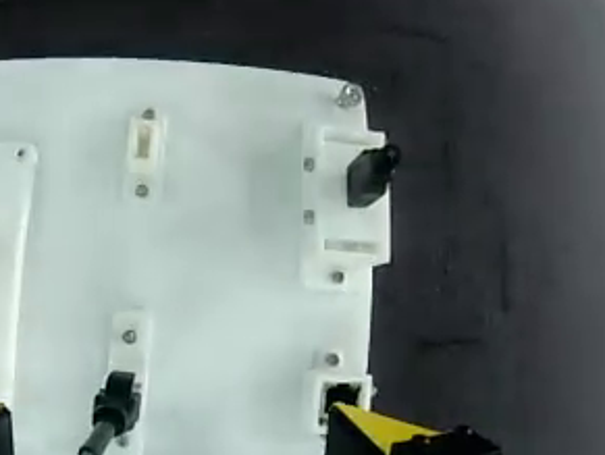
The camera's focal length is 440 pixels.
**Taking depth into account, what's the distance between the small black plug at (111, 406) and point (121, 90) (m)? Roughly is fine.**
About 0.13 m

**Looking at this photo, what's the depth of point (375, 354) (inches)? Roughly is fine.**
About 7 in

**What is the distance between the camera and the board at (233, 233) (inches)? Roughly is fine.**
About 7 in

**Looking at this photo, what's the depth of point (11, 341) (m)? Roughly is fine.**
About 0.13 m

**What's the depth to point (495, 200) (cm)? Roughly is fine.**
About 22 cm

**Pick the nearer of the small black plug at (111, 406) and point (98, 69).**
The small black plug at (111, 406)

